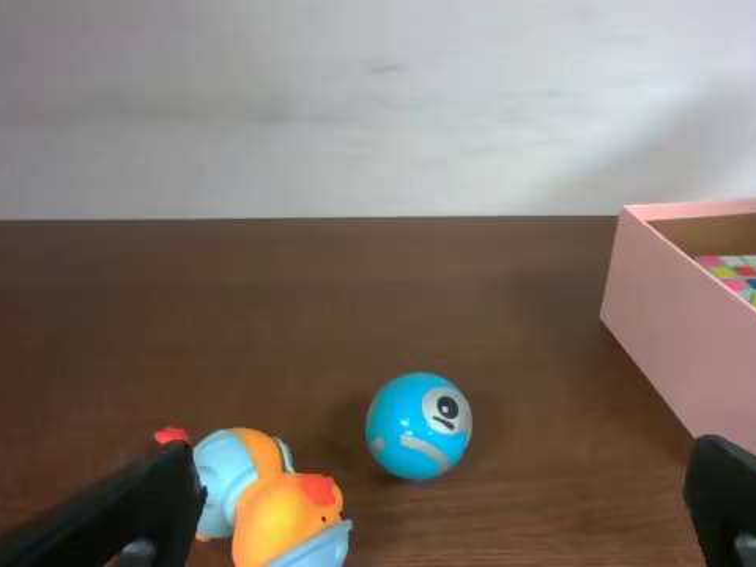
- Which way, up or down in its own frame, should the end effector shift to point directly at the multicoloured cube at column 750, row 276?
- It's down in the gripper's frame.
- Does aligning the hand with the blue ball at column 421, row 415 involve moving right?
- no
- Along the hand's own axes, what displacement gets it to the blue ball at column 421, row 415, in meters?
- It's 0.013 meters to the left, 0.102 meters down and 0.134 meters forward.
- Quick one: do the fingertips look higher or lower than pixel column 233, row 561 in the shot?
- The fingertips are higher in the shot.
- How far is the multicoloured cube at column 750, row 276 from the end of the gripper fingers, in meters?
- The gap is 0.368 meters.
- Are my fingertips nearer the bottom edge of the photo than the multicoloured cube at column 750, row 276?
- Yes.
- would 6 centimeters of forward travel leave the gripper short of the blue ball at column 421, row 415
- yes
